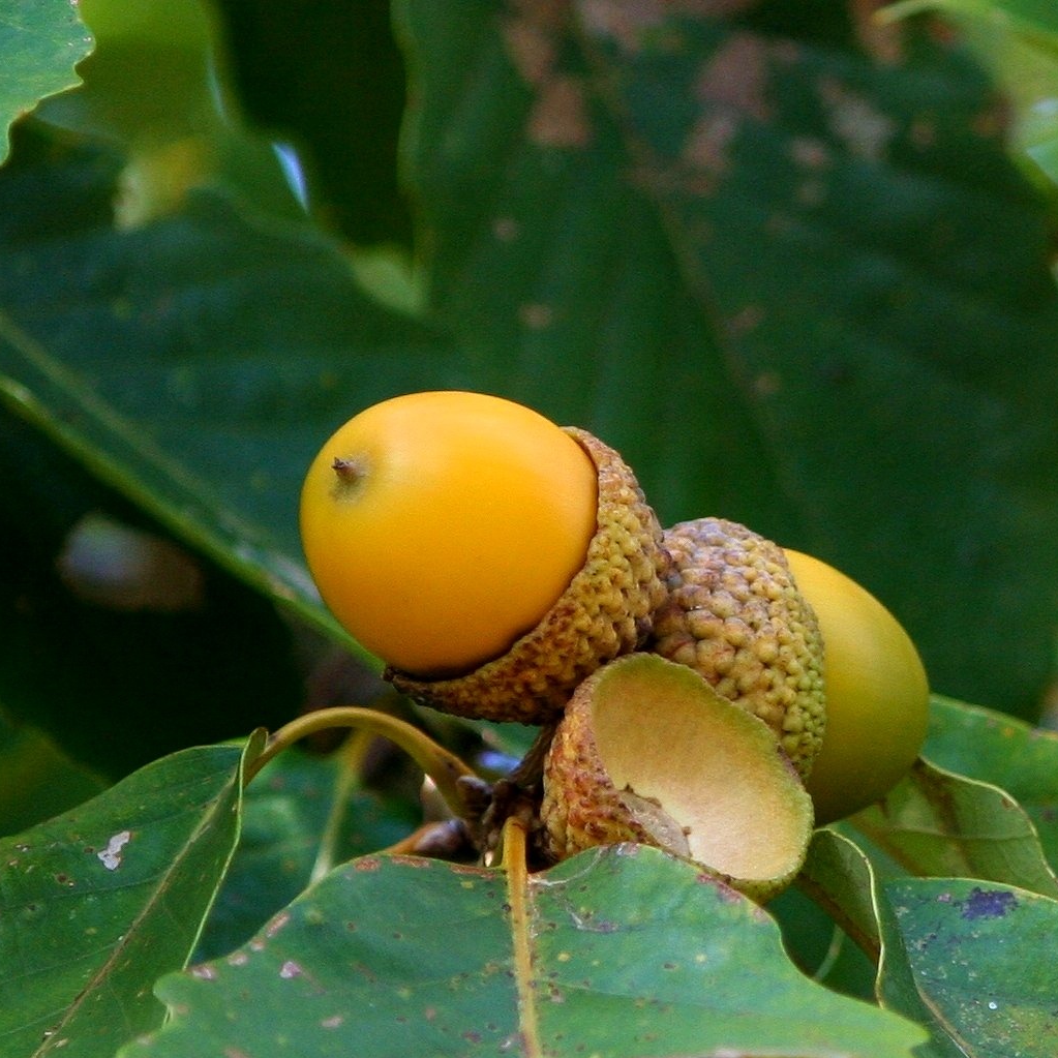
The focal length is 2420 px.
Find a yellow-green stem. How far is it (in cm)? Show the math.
Position in the image: (381, 726)
Edge pixels: (278, 729), (473, 772)
Size in the image = sqrt((473 - 278)^2 + (772 - 729)^2) = 200 px
Actual size ≈ 1.4 cm
Distance = focal length * actual size / size in the image = 2420 * 1.4 / 200 = 16.9 cm
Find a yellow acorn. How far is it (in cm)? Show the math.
Position in the image: (480, 552)
Edge pixels: (313, 463), (645, 635)
Size in the image = sqrt((645 - 313)^2 + (635 - 463)^2) = 374 px
Actual size ≈ 2.5 cm
Distance = focal length * actual size / size in the image = 2420 * 2.5 / 374 = 16.2 cm
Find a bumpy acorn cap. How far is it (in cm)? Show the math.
Position in the image: (574, 617)
Edge pixels: (482, 718), (654, 512)
Size in the image = sqrt((654 - 482)^2 + (718 - 512)^2) = 268 px
Actual size ≈ 1.8 cm
Distance = focal length * actual size / size in the image = 2420 * 1.8 / 268 = 16.3 cm
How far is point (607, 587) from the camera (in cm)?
16.2
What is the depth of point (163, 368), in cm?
23.4
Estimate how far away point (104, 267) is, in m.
0.240
